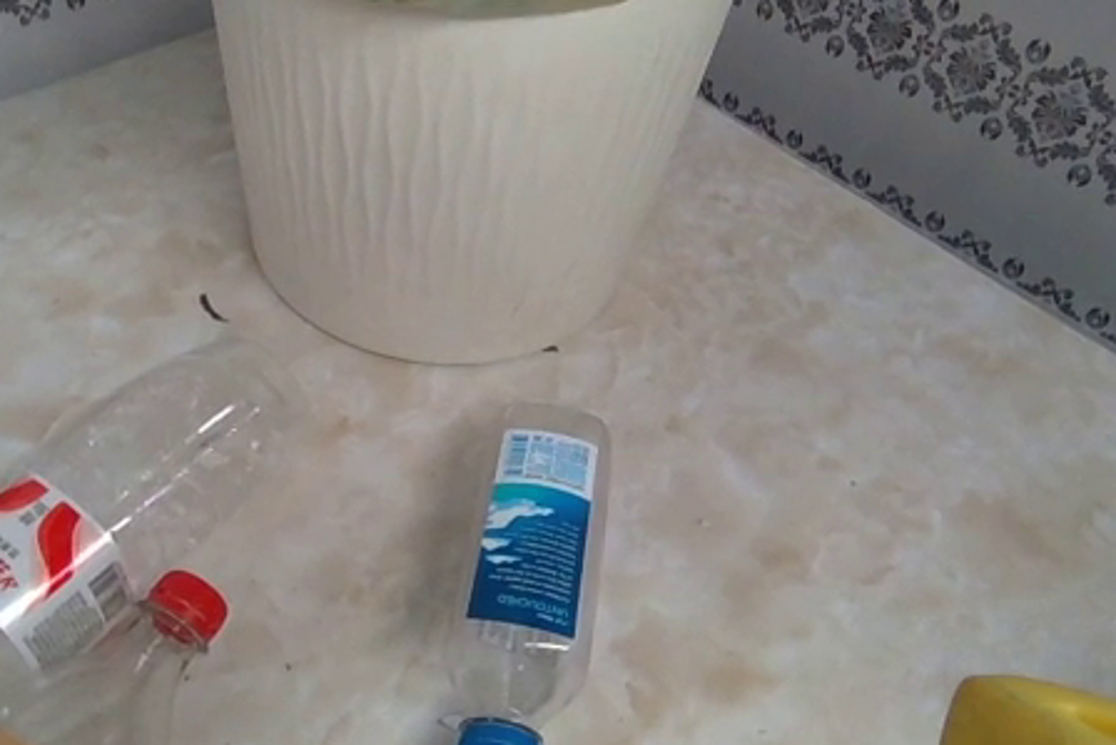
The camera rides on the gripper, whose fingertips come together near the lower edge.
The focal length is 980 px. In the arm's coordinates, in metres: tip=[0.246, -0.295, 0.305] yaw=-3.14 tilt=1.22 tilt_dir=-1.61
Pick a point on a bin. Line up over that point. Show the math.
Bin: pixel (464, 130)
Spot straight below the gripper: below the image
Error right in the image ≈ 0.018 m
Error up in the image ≈ 0.290 m
Image right, in the arm's axes = (cos(yaw), sin(yaw)) = (cos(-3.14), sin(-3.14)) = (-1.000, -0.002)
Image up, in the arm's axes = (-sin(yaw), cos(yaw)) = (0.002, -1.000)
Move = error right × image right + error up × image up = 0.018 × (-1.000, -0.002) + 0.290 × (0.002, -1.000) = (-0.017, -0.290) m
Target = tip + move = (0.246, -0.295) + (-0.017, -0.290) = (0.229, -0.585) m
Length of the move = √((-0.017)² + (-0.290)²) = 0.290 m
Already lined up (within 0.02 m)? 0.290 ≥ 0.02, so no
